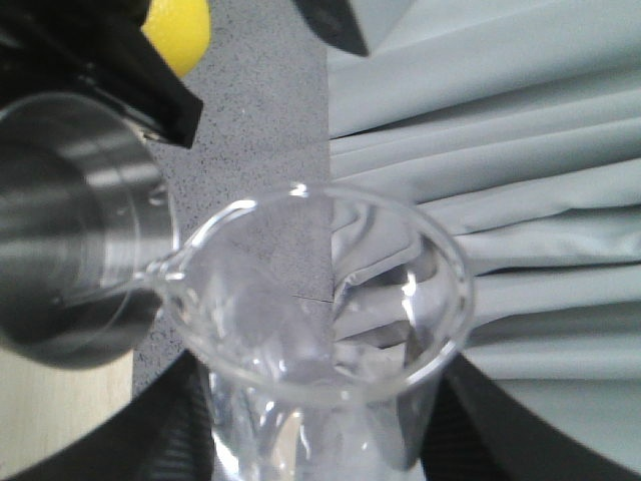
- Depth check: which is nearer the camera, the surface at (x=514, y=134) or the surface at (x=287, y=388)?
- The surface at (x=287, y=388).
- Which is further off, the surface at (x=423, y=280) or the surface at (x=541, y=436)?
- The surface at (x=423, y=280).
- Quick one: depth of the surface at (x=116, y=126)? Round it.
- 9 cm.
- Relative to the camera, is the surface at (x=14, y=34) nearer than the surface at (x=476, y=326)?
- Yes.
- Quick check: how far is the surface at (x=476, y=326) from the surface at (x=541, y=436)? Round it.
- 44 cm.
- need distance the surface at (x=116, y=126) to the surface at (x=514, y=134)
Round it.
- 48 cm.
